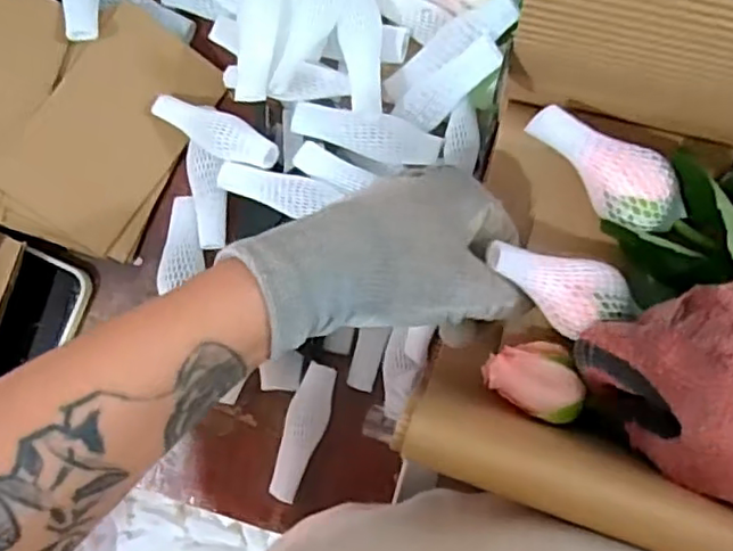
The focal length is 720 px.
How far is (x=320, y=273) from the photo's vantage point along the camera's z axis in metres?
0.28

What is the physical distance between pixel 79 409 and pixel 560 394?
19.6cm

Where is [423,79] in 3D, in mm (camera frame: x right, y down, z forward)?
(34, -116, 426)

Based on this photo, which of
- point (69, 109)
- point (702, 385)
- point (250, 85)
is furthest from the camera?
point (69, 109)

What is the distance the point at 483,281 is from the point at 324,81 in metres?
0.18

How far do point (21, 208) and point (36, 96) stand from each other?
0.229 feet

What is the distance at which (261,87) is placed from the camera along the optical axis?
403 millimetres

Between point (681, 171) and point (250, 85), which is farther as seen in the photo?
point (250, 85)

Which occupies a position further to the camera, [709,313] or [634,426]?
[634,426]

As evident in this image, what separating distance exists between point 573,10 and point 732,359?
0.14m

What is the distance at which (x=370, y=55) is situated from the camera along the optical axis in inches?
16.22

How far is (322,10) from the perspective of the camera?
41.1 centimetres

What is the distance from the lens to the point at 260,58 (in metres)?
0.41

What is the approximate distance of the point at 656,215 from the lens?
31.0 centimetres

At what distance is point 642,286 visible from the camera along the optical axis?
1.092 ft

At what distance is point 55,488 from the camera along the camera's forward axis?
25.6 centimetres

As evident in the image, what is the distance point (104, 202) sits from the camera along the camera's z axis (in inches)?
17.91

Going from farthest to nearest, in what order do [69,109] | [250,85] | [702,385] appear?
1. [69,109]
2. [250,85]
3. [702,385]

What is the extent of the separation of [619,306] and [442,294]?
0.260 feet

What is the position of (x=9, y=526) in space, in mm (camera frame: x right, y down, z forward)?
(-124, 87, 249)

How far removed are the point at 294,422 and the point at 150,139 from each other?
7.88 inches

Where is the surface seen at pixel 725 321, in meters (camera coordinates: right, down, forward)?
(0.129, 0.017, 0.259)

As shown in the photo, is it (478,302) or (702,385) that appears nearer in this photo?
(702,385)
